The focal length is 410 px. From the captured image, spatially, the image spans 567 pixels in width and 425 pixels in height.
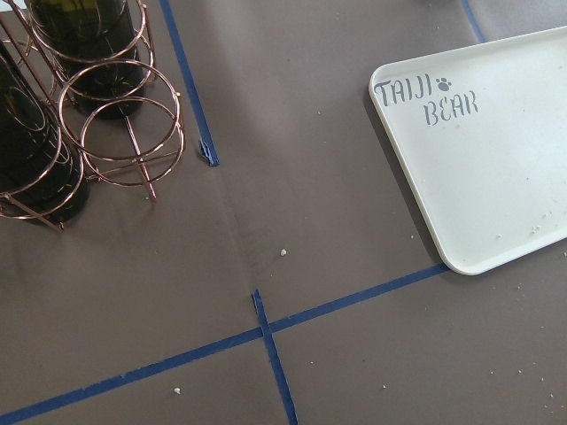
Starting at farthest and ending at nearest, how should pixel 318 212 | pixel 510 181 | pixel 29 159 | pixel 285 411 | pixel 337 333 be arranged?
pixel 510 181, pixel 318 212, pixel 337 333, pixel 285 411, pixel 29 159

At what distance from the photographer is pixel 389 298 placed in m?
0.436

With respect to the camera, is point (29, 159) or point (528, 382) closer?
point (29, 159)

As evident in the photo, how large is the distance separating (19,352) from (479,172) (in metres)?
0.519

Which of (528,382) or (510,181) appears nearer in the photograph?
(528,382)

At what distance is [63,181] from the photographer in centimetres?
34.0

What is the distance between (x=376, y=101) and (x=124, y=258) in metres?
0.330

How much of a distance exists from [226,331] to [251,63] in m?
0.300

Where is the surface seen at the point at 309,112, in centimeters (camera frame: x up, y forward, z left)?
(11.8, 47.6, -3.0)

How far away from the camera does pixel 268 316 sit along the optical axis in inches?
16.02

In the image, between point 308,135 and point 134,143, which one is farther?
point 308,135

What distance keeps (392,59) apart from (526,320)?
34.8cm

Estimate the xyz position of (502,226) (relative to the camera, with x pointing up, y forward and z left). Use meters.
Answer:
(-0.013, 0.485, -0.258)

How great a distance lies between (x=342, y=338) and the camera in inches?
16.36

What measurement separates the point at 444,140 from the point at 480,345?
240mm

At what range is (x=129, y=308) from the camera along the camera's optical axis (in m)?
0.384

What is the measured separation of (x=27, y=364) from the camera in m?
0.356

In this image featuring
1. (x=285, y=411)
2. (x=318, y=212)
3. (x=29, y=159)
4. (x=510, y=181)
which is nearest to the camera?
(x=29, y=159)

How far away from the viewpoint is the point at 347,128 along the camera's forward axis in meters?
0.480

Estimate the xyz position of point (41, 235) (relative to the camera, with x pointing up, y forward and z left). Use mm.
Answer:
(-19, 386, 228)

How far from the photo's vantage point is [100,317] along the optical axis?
37.7 centimetres

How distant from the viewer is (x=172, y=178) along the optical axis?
425 mm

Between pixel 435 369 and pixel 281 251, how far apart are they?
0.201 m
